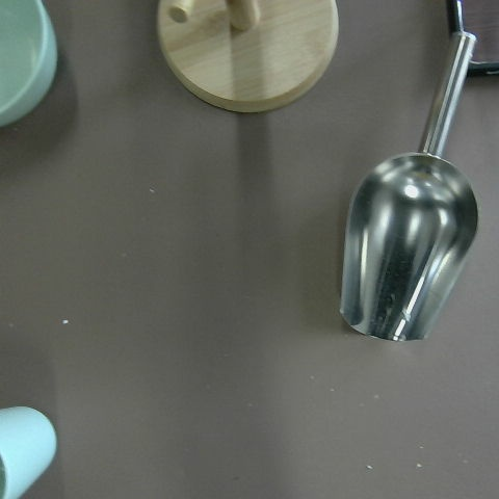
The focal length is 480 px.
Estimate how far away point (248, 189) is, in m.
0.397
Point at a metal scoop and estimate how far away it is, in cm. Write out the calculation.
Location: (412, 226)
Edge pixels: (376, 167), (476, 207)
Apparent size = √((476 - 376)² + (207 - 167)²) = 108 px
Physical size ≈ 8.1 cm
Depth = focal length × physical size / apparent size = 480 × 8.1 / 108 = 36.0 cm
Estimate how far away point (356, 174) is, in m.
0.401
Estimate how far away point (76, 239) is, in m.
0.390
